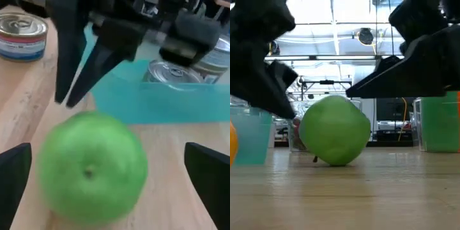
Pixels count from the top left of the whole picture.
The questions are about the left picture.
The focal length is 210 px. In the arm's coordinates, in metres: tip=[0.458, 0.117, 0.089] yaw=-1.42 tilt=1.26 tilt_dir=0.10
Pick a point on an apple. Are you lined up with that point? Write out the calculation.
Apple: pixel (91, 167)
Spot straight below the gripper: (101, 170)
Gap right in the picture ≈ -0.006 m
Gap up in the picture ≈ 0.002 m
Picture right, in the arm's axes = (cos(yaw), sin(yaw)) = (cos(-1.42), sin(-1.42)) = (0.150, -0.989)
Picture up, in the arm's axes = (-sin(yaw), cos(yaw)) = (0.989, 0.150)
Move = gap right * picture right + gap up * picture up = -0.006 * (0.150, -0.989) + 0.002 * (0.989, 0.150) = (0.001, 0.006) m
New position = tip + move = (0.458, 0.117) + (0.001, 0.006) = (0.459, 0.123) m
Distance to move = sqrt(0.001^2 + 0.006^2) = 0.006 m
Lined up (within 0.02 m)? 0.006 < 0.02, so yes
